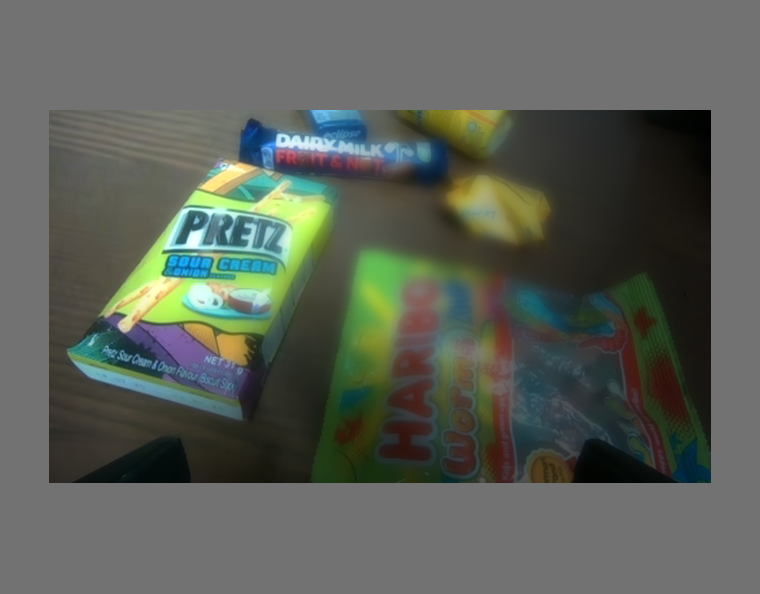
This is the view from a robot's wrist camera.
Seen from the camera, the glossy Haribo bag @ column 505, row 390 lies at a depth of 20 cm.
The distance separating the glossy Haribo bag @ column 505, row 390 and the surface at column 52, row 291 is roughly 24 cm.
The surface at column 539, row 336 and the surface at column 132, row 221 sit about 25 cm from each other.
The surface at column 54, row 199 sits 26 cm from the camera.
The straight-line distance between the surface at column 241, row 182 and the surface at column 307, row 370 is 12 cm.
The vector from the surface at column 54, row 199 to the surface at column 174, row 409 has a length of 17 cm.
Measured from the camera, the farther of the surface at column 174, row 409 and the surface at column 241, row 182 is the surface at column 241, row 182.
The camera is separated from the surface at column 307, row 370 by 22 cm.
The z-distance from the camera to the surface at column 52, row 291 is 23 cm.
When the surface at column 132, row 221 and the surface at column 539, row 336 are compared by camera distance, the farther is the surface at column 132, row 221.
